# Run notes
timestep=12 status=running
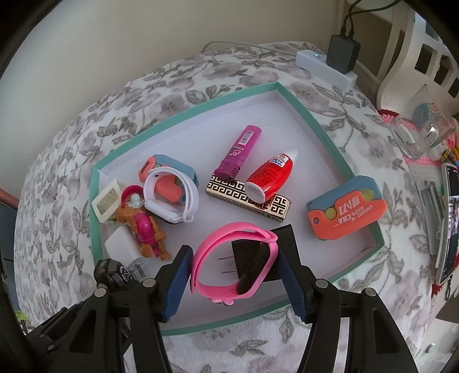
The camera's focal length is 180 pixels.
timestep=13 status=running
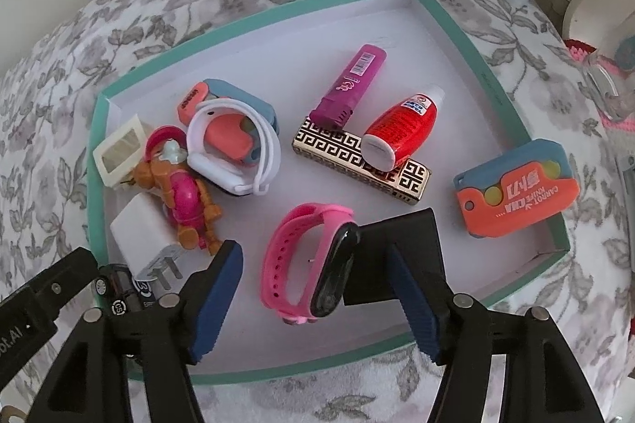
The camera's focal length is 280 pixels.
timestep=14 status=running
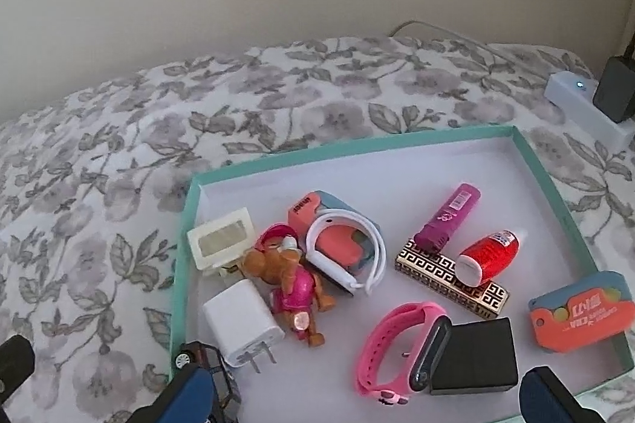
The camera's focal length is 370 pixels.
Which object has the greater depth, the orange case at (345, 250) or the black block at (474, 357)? The orange case.
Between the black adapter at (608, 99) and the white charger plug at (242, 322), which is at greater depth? The black adapter.
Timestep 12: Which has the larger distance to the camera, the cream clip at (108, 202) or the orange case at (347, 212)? The cream clip.
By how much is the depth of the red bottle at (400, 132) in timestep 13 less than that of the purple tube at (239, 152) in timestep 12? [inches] 1.4 inches.
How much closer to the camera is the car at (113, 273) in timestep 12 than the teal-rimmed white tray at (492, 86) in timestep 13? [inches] 1.3 inches.
